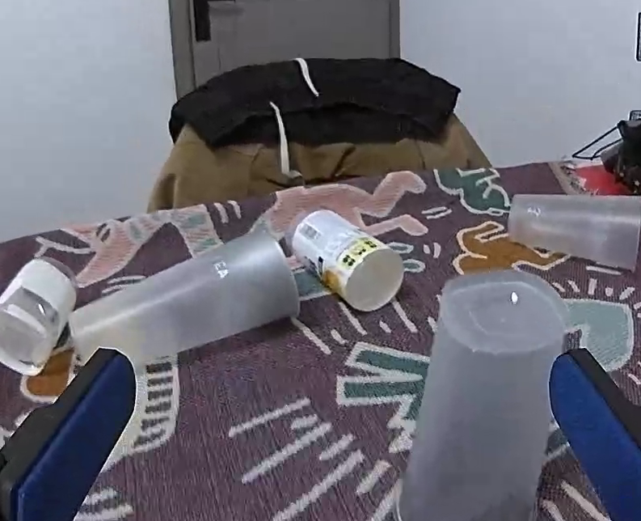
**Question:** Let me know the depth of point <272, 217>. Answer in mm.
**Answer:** 596

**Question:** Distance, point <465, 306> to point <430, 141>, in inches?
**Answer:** 25.3

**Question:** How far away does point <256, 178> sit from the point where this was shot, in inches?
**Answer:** 31.3

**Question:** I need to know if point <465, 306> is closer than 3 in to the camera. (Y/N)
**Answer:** N

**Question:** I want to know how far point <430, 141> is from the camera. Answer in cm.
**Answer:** 79.2

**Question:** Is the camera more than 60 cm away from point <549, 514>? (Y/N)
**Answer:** N

